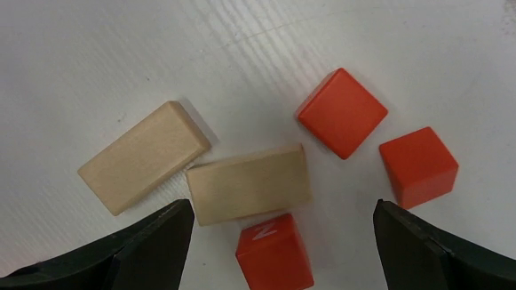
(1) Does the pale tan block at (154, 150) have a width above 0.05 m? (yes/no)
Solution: no
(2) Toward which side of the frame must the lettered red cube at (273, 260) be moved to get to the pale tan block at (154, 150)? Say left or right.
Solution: left
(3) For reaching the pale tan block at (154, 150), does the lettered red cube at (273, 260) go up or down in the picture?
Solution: up
